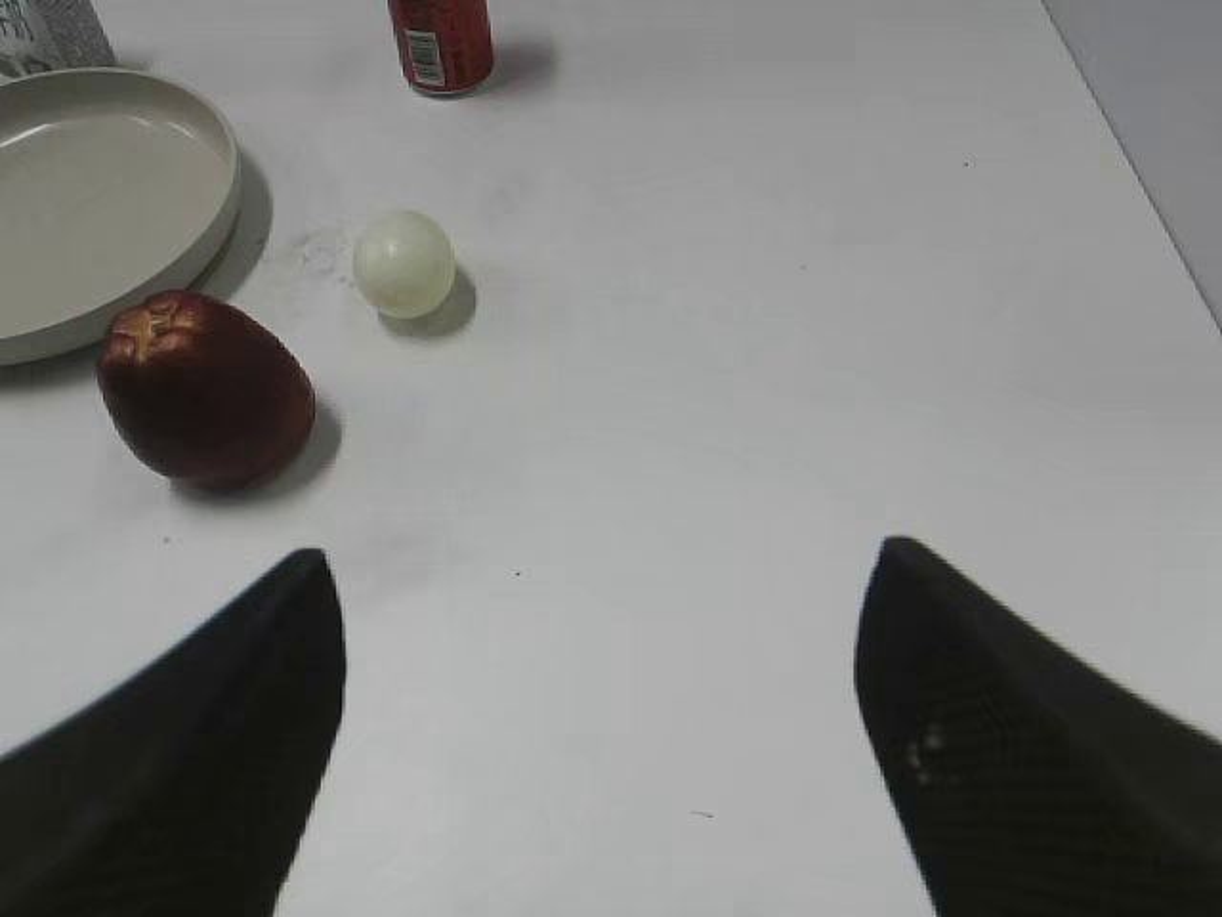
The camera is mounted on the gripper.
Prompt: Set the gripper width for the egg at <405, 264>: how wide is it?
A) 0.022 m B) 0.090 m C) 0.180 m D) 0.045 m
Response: D) 0.045 m

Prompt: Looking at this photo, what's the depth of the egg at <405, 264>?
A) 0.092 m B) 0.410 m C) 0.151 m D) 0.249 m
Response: B) 0.410 m

